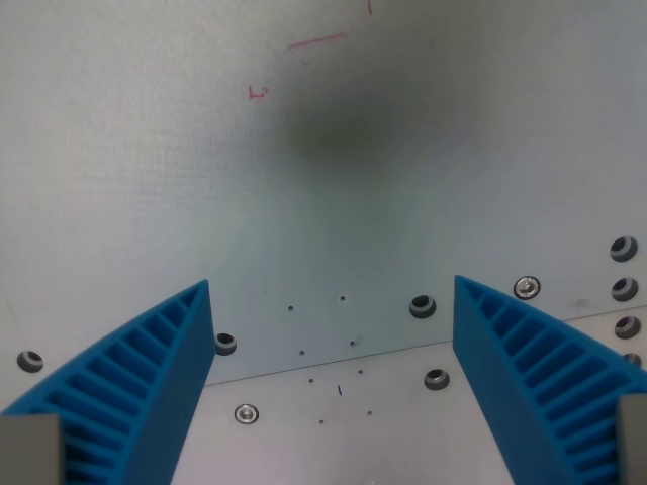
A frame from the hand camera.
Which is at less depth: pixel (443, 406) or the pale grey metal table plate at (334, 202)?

The pale grey metal table plate at (334, 202)

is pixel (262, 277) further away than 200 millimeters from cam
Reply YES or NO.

YES

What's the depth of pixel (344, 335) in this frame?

Roughly 353 millimeters

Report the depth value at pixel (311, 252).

Roughly 331 millimeters

